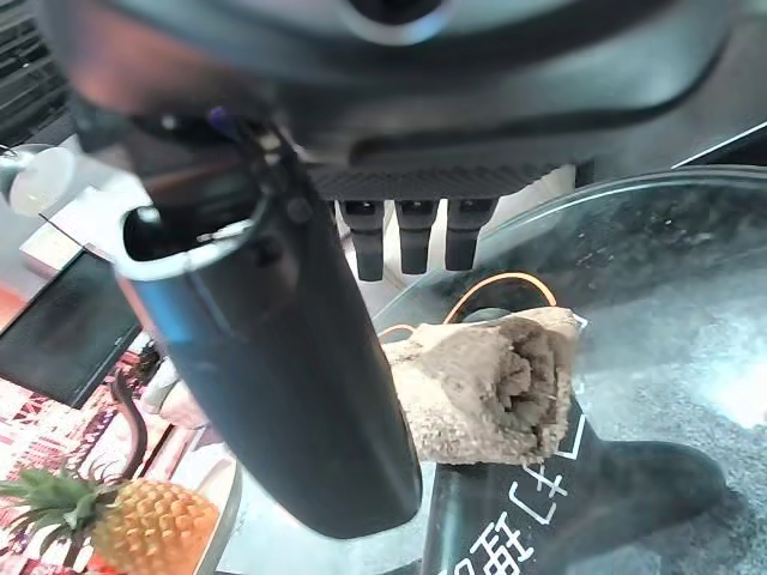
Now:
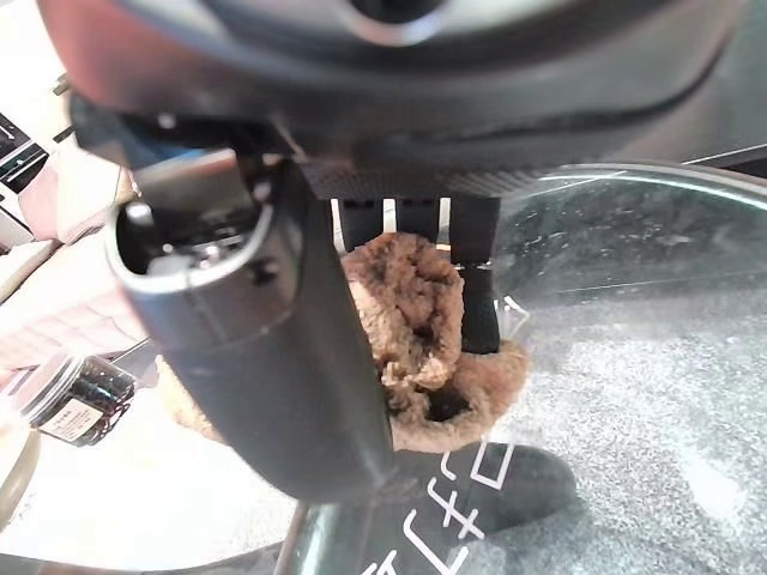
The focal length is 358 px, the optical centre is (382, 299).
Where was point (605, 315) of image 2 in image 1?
[649, 312]
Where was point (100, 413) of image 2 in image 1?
hidden
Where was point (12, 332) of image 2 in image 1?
hidden
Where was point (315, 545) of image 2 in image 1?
[450, 518]
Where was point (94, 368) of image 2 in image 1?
hidden
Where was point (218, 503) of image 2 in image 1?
hidden
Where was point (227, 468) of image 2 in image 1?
hidden
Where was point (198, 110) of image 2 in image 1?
on the gripper
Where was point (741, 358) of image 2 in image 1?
out of view
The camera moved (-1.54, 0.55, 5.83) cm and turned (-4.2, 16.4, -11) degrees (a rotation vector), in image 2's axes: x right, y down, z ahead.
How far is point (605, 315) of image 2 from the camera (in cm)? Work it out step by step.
Same point in image 1: (649, 312)
Lens distortion: small
Corrected for the turn = (649, 312) rotated by (4.2, -16.4, 11) degrees = (511, 320)
Parallax in x = 511 - 605 = -94 px
Pixels from centre = 511 - 382 = 129 px
Depth = (focal length * move right - pixels from centre * move ahead) / parallax = (358 * (-1.54) - 129 * 5.83) / (-94) = (-551.32 - 752.07) / (-94) = -1303.39 / (-94) = 13.9 cm
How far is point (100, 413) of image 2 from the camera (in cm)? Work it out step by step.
Same point in image 1: hidden, so can't triangulate
Depth by eye ≈ 27.0 cm
